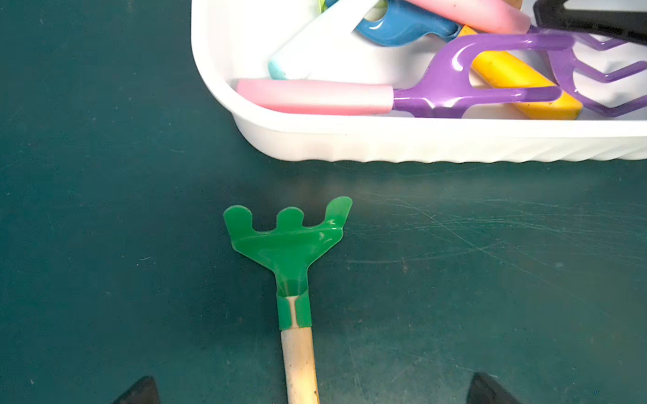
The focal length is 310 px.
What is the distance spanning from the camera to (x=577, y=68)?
241mm

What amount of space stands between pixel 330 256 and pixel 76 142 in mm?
181

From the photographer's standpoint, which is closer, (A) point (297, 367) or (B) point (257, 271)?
(A) point (297, 367)

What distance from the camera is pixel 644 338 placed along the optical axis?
0.680 ft

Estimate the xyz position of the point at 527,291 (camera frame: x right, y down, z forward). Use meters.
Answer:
(0.132, 0.054, 0.206)

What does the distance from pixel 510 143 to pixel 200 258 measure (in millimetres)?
187

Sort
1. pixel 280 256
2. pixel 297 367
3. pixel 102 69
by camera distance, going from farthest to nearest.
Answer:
pixel 102 69 > pixel 280 256 > pixel 297 367

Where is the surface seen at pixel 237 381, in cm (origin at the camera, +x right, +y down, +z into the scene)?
(-4.9, 9.5, 17.7)

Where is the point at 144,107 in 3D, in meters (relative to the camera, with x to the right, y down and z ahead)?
(-0.124, -0.061, 0.209)

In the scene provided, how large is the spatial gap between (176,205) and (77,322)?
0.080 m

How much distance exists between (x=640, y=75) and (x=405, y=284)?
0.251 m

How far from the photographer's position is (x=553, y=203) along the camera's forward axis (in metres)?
0.223

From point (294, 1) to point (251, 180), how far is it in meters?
0.141

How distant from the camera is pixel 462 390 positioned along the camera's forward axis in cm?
18.8

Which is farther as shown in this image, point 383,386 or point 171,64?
point 171,64

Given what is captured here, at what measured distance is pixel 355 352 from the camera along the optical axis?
0.187 metres

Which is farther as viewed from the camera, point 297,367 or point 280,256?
point 280,256

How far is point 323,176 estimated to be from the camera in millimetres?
210

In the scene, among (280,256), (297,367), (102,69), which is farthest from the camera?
(102,69)

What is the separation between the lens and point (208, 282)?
18.7 centimetres

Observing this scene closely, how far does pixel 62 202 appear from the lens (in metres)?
0.189

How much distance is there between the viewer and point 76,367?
17.0 cm

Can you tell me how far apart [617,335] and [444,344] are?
0.117 metres
